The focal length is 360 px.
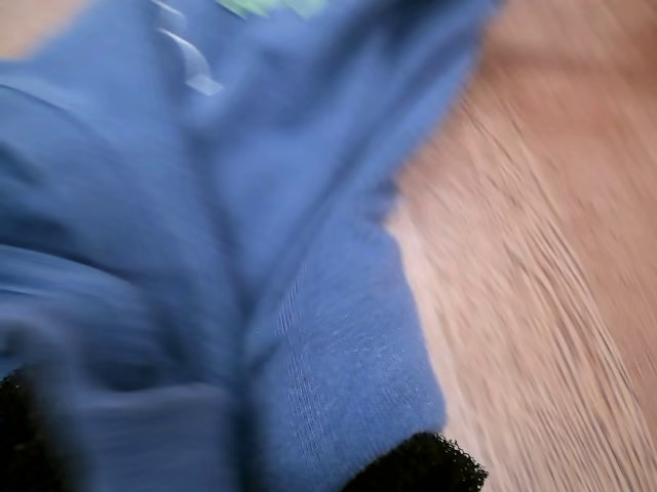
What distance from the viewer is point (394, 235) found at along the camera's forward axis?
0.132 meters

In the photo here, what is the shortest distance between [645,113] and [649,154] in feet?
0.086

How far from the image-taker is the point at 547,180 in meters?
0.163

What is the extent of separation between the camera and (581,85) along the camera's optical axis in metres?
0.187

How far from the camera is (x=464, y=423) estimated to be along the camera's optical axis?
0.392 ft

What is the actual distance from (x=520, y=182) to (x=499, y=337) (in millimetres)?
72

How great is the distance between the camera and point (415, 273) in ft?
0.454

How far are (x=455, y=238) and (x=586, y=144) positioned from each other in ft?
0.299

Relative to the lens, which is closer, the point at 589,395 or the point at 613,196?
the point at 589,395

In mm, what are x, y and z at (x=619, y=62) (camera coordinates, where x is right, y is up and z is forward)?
(162, 101, 196)

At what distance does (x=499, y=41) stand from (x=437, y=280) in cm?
14.2

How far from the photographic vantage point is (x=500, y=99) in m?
0.178

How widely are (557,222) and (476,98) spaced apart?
0.071 m

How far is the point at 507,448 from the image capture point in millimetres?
118

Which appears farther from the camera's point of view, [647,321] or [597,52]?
[597,52]

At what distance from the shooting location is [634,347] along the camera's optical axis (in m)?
0.139

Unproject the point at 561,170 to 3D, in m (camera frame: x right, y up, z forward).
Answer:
(0.108, 0.034, 0.166)

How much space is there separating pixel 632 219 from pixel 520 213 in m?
0.054

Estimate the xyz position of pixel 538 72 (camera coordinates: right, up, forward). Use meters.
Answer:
(0.110, 0.090, 0.187)

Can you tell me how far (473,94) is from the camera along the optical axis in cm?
17.7

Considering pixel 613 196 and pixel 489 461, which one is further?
pixel 613 196
